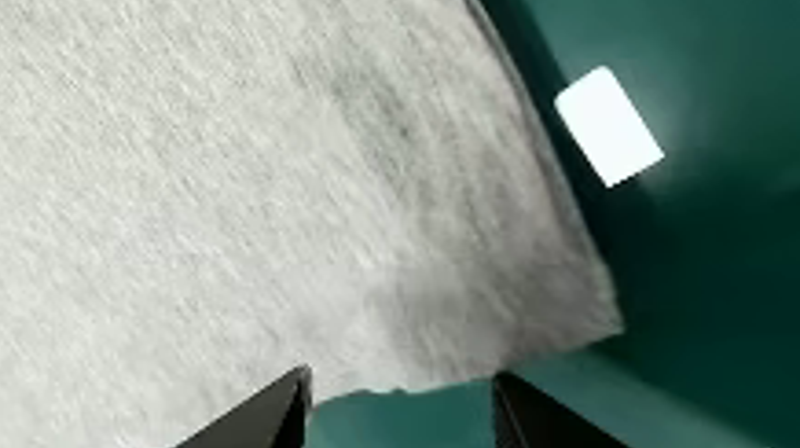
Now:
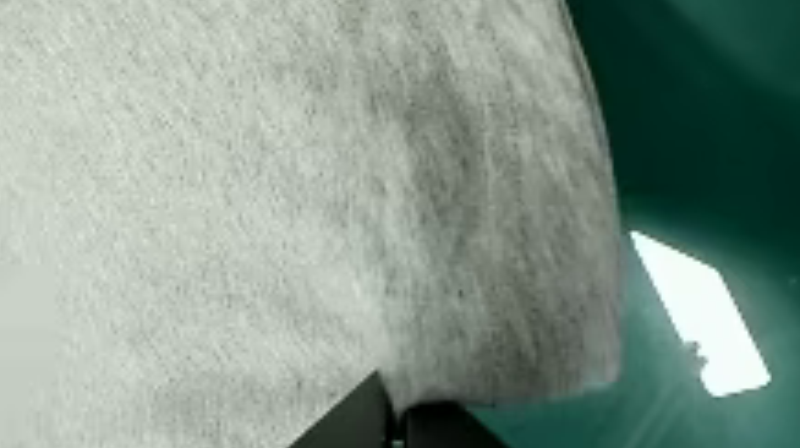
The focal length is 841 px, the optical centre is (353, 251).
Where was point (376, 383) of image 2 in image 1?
on the gripper
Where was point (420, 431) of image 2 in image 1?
on the gripper
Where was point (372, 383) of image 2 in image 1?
on the gripper
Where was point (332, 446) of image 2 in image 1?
on the gripper
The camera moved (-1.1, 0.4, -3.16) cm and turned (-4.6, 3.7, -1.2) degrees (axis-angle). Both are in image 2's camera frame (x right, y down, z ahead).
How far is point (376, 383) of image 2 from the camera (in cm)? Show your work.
Match in image 1: it moves with the camera, so can't triangulate
Depth by eye ≈ 15.4 cm
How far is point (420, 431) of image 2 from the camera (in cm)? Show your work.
Match in image 1: it moves with the camera, so can't triangulate
Depth by eye ≈ 13.4 cm
